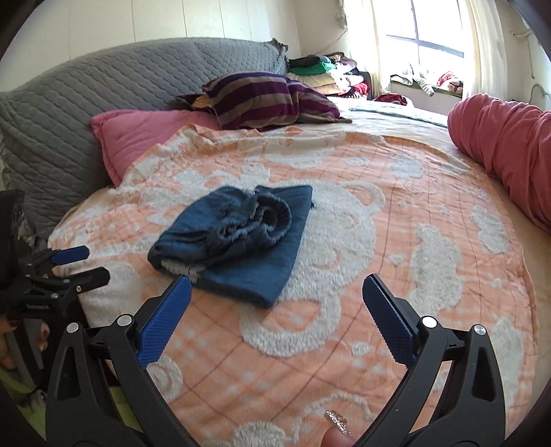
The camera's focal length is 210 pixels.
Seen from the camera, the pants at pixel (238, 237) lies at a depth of 9.8 in.
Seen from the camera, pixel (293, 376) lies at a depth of 5.9 in.
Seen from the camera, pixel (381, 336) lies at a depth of 6.7 in.
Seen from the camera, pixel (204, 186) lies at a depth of 18.9 in.
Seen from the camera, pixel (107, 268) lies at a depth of 10.7 in.
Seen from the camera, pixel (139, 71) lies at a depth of 23.6 in.
